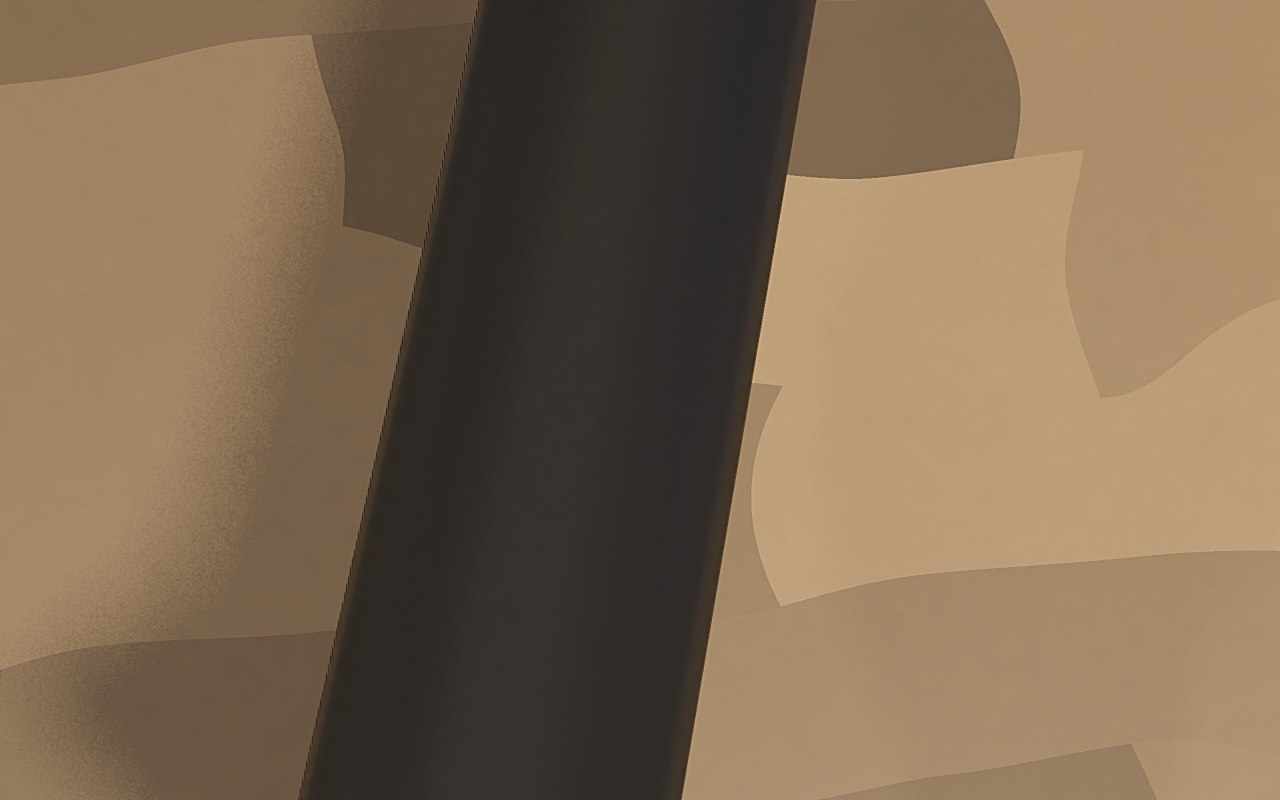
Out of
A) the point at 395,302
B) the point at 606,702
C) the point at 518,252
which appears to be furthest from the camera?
the point at 395,302

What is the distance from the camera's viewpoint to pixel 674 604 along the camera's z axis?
1.348 feet

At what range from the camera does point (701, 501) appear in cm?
41.9

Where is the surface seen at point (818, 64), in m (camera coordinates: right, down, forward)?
(0.032, -0.061, 0.698)

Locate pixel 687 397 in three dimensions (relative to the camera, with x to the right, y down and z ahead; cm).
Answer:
(0.5, 0.0, 42.1)

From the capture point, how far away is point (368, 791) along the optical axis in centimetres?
39.2

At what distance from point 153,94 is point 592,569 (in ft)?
1.024

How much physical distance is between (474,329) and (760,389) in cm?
27.0

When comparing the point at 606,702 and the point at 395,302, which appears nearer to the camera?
the point at 606,702

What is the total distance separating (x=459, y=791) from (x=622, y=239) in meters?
0.069

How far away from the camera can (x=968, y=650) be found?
0.681 metres

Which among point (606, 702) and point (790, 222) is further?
point (790, 222)

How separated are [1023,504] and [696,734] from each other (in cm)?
7.1

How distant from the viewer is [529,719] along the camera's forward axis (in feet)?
1.292

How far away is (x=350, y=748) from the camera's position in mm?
398

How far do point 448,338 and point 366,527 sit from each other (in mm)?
23

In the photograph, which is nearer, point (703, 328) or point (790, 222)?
point (703, 328)

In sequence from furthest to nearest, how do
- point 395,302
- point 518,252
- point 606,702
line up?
point 395,302, point 518,252, point 606,702

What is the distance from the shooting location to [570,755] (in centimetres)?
39.4

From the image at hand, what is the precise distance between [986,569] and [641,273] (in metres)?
0.270

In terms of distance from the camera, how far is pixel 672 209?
1.408 ft

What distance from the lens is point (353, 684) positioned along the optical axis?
0.403 metres

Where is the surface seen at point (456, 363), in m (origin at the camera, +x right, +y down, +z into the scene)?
(-0.020, -0.004, 0.419)
